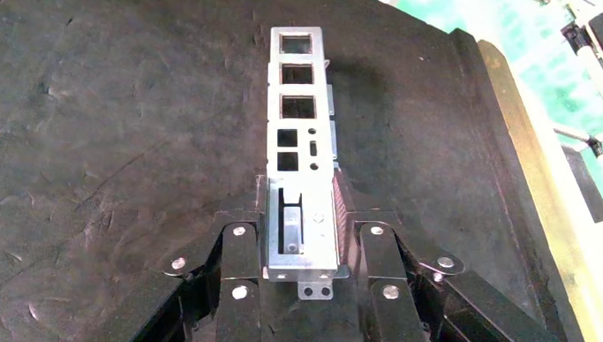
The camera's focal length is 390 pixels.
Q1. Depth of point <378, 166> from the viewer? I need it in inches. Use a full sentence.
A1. Point <378, 166> appears at a camera distance of 8.8 in.

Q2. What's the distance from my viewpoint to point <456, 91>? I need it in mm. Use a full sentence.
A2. Point <456, 91> appears at a camera distance of 291 mm.

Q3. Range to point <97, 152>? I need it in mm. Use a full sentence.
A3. Along the camera's viewing axis, point <97, 152> is 142 mm out.

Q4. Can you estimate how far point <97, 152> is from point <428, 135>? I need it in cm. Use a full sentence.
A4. The direct distance between point <428, 135> and point <97, 152> works out to 19.5 cm.

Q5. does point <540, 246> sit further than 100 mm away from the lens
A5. Yep

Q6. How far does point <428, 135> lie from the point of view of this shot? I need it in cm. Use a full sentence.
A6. From the viewpoint of this photo, point <428, 135> is 25.3 cm away.

